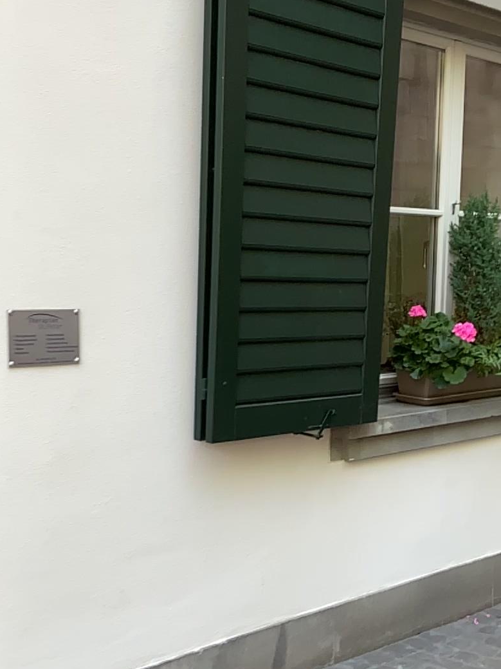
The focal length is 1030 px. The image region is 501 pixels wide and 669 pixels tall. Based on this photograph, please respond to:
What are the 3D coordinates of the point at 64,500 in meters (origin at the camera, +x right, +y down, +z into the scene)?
(-0.51, 0.45, 2.81)

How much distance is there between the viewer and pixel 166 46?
295 centimetres

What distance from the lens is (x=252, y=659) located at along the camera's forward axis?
334cm

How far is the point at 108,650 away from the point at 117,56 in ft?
5.43

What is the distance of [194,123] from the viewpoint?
301 cm

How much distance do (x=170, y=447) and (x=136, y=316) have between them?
413 millimetres

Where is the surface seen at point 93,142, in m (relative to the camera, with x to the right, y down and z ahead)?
(-0.42, -0.51, 2.81)

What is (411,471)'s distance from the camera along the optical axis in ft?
12.7

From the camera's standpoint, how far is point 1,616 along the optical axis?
8.85 ft

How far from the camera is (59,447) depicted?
279 cm

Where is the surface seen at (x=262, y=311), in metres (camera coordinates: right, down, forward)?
(0.04, -0.07, 3.14)

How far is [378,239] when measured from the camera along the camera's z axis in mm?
3458

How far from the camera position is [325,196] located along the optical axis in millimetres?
3276

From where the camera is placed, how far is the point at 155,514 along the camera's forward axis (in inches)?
120
